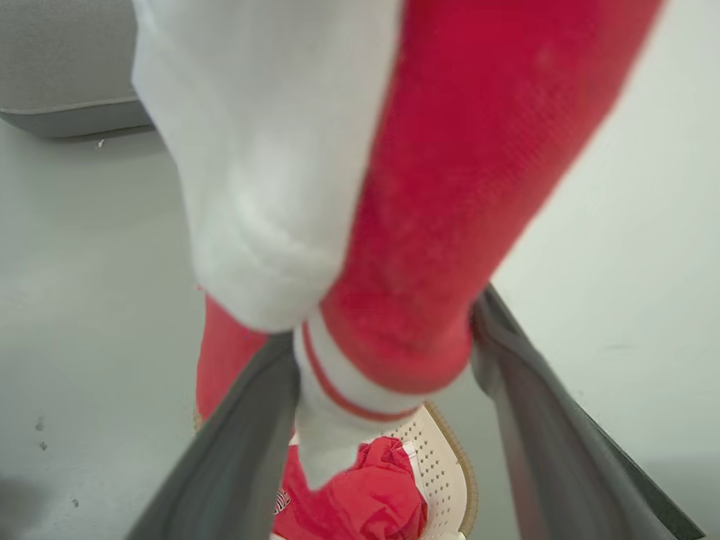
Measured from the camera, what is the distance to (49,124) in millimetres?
596

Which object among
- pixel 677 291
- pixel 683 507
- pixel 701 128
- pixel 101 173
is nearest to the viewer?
pixel 701 128

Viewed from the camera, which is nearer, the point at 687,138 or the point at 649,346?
the point at 687,138

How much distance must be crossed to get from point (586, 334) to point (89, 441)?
2.067 ft

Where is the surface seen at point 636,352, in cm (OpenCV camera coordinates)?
(36.6, 11.0, 48.2)

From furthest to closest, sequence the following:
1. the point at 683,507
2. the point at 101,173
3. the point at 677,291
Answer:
the point at 101,173, the point at 683,507, the point at 677,291

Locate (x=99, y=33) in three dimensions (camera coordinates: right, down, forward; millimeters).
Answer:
(-384, -350, 559)

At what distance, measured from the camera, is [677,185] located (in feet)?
1.319

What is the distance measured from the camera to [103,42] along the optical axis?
22.35 inches

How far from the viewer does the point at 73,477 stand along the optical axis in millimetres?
374

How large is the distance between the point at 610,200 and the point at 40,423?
713mm

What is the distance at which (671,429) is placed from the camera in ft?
1.523

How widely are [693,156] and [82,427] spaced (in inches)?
28.00

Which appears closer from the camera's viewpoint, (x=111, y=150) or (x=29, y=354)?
(x=29, y=354)

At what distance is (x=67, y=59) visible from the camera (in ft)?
1.839

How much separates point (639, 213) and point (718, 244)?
0.284 feet

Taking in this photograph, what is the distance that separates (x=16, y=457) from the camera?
390 mm

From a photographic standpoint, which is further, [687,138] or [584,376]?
[584,376]

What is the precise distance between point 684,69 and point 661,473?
0.505 m

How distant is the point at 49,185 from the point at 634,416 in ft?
3.017

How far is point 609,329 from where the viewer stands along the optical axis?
1.664 ft

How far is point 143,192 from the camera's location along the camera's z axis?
57.3cm

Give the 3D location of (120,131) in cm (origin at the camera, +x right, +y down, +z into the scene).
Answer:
(-41.0, -23.9, 65.9)
